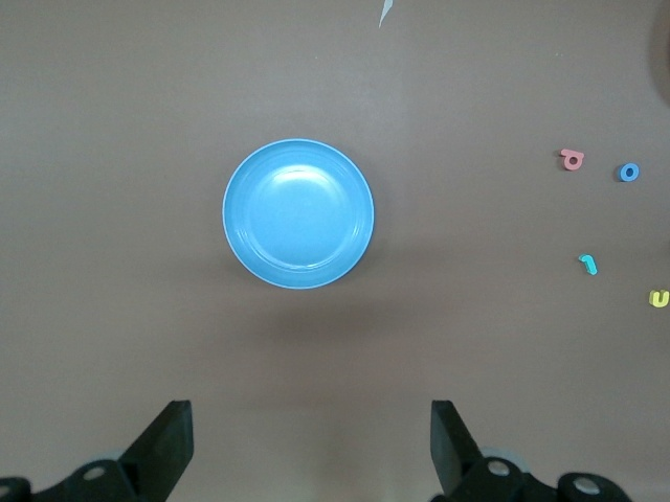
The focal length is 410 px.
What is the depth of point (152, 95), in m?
0.52
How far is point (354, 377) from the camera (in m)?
0.60
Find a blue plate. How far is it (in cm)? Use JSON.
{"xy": [298, 209], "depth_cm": 54.8}
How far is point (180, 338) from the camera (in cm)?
58.8
